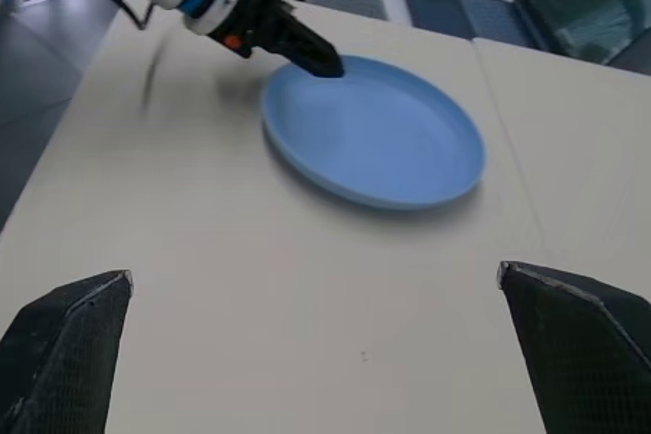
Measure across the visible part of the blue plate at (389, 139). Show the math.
True span ≈ 18.1 cm
Endpoints: (263, 97), (482, 170)
Span in the image = √((482 - 263)² + (170 - 97)²) = 231 px
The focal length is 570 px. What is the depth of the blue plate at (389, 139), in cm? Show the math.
Depth = focal length × true span / span in the image = 570 × 18.1 / 231 = 44.7 cm
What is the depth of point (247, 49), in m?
0.433
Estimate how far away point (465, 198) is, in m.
0.444
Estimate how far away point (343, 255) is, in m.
0.380
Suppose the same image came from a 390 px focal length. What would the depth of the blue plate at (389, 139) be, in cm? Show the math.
Depth = focal length × true span / span in the image = 390 × 18.1 / 231 = 30.6 cm
